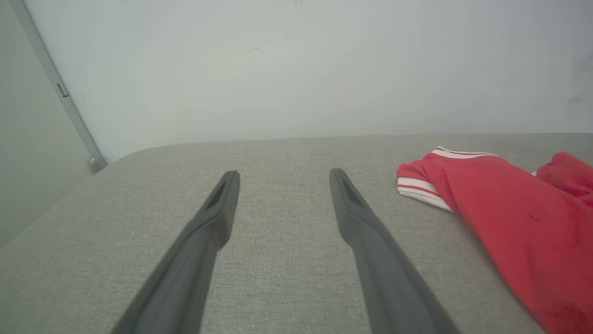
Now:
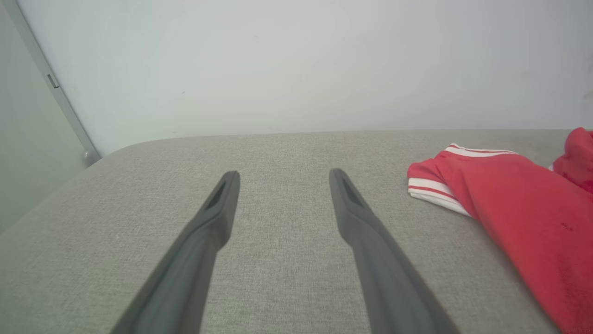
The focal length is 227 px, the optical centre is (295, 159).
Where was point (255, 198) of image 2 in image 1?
[258, 198]
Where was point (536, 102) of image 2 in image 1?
[523, 107]
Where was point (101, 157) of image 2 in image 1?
[107, 163]
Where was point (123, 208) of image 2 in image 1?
[136, 207]
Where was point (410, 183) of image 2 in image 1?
[399, 182]
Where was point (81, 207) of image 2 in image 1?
[96, 207]
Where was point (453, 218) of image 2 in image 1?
[437, 213]
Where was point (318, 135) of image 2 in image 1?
[315, 140]
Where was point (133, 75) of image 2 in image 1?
[140, 85]
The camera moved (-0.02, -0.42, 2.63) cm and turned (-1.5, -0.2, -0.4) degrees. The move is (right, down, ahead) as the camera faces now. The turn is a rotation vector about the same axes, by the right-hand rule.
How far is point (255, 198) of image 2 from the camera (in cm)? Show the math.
Match in image 1: (258, 198)
Lens distortion: small
Corrected for the turn = (258, 198) rotated by (1.5, 0.2, 0.4) degrees = (259, 192)
Parallax in y = 192 - 198 = -6 px, too small to triangulate
Depth by eye ≈ 26.1 cm
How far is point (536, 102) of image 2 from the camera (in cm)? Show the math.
Match in image 1: (523, 107)
Lens distortion: too large to triangulate
Depth by eye ≈ 55.1 cm
